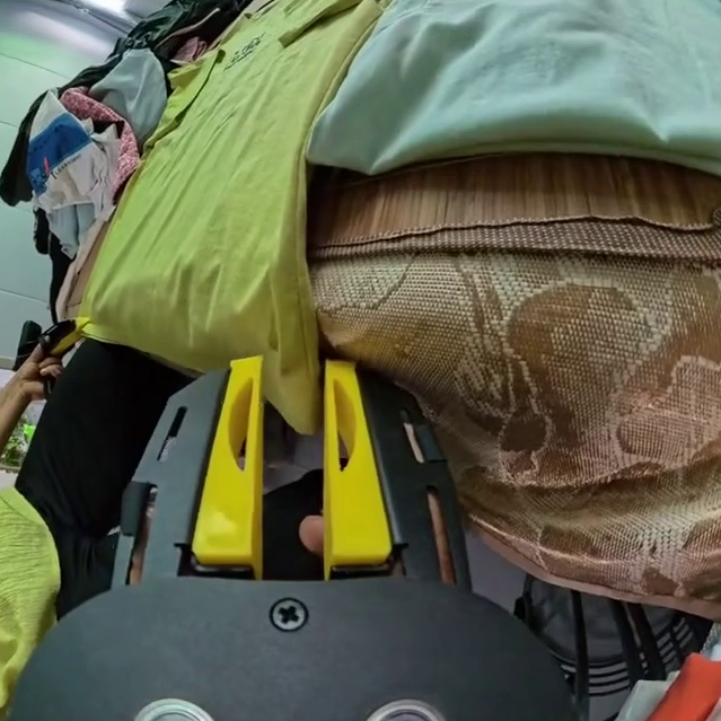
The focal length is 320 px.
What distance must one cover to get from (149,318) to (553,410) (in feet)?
1.290

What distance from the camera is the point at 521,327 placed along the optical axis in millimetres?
121

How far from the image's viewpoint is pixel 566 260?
108mm

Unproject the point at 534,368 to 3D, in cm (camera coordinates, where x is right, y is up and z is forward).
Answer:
(7.2, -0.3, 12.2)

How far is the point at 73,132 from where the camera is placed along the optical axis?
0.515 m

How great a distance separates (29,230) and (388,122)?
262.2 centimetres

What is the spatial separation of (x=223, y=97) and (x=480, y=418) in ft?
1.840

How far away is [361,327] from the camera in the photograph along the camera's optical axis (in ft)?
0.524

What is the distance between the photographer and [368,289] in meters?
0.157

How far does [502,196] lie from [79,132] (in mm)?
1109

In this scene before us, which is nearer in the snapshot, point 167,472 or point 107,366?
point 167,472

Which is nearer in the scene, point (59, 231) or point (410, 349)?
point (410, 349)

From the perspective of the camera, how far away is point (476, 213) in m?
0.129

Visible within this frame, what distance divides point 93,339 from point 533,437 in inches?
29.58

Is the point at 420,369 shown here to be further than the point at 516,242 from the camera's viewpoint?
Yes

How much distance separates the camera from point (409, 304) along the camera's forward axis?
0.475 ft

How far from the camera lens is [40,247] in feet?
2.797

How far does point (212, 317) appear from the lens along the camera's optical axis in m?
0.224

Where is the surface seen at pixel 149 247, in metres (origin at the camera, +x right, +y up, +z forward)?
(-0.269, 0.154, 0.337)

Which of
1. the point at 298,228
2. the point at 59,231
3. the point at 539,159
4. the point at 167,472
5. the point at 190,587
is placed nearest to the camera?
the point at 190,587

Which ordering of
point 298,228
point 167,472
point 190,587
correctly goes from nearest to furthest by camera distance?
point 190,587, point 167,472, point 298,228

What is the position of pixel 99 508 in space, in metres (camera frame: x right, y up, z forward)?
(-0.475, -0.280, 0.411)

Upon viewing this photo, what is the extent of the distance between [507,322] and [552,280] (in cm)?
2.5
